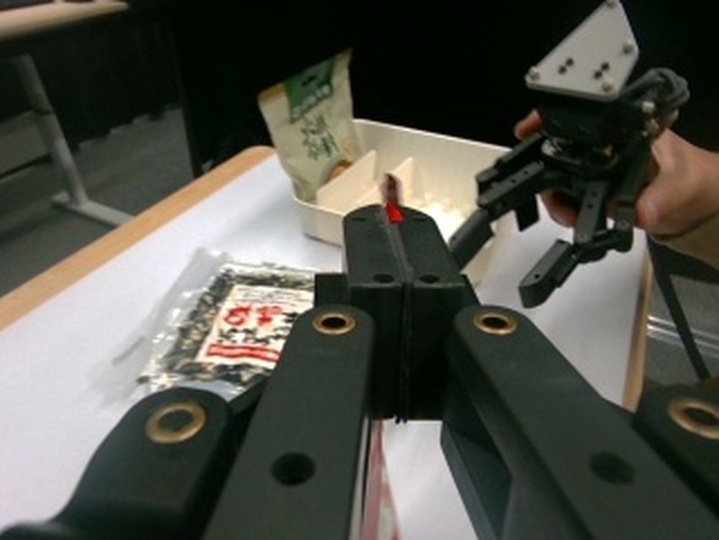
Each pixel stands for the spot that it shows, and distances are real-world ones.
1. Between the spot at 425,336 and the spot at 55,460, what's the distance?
Approx. 35.8 centimetres
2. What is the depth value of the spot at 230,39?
Approx. 147.3 centimetres
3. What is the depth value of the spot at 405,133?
Approx. 56.6 centimetres
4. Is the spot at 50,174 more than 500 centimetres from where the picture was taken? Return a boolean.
False
